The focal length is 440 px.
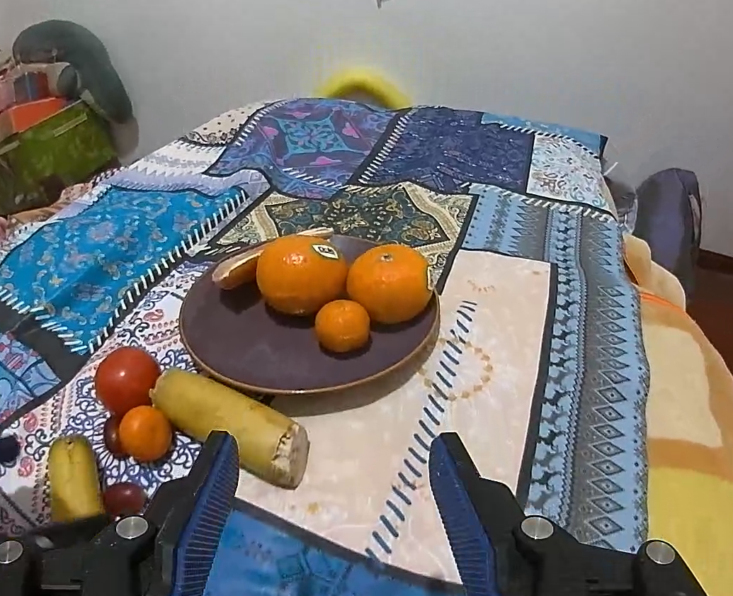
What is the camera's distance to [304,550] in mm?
197

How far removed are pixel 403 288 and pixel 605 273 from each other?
9.27 inches

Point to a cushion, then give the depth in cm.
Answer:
(86, 62), 118.3 cm

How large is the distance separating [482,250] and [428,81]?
106.4 centimetres

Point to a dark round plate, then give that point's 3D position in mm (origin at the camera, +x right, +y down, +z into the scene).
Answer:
[273,363], at (-63, 45, 292)

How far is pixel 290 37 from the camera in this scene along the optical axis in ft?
4.03

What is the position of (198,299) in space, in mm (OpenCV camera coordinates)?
(-133, 0, 332)

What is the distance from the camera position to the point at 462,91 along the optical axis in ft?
4.14

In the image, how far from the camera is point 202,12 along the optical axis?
3.886ft

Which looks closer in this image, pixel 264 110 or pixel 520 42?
pixel 264 110

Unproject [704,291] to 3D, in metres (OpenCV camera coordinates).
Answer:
(1.285, -0.058, 1.297)

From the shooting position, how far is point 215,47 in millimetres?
1265

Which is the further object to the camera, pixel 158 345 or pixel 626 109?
pixel 626 109

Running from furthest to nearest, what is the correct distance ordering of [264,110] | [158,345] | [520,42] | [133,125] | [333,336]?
[133,125] > [520,42] > [264,110] > [158,345] > [333,336]

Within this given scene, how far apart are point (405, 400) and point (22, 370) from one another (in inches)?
12.20

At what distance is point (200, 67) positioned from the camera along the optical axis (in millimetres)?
1317

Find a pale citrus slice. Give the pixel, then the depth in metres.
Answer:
[236, 271], 0.325 metres

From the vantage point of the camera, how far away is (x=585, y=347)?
301 millimetres

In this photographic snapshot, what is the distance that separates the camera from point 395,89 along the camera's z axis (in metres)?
1.30

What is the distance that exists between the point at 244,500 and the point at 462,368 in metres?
0.17
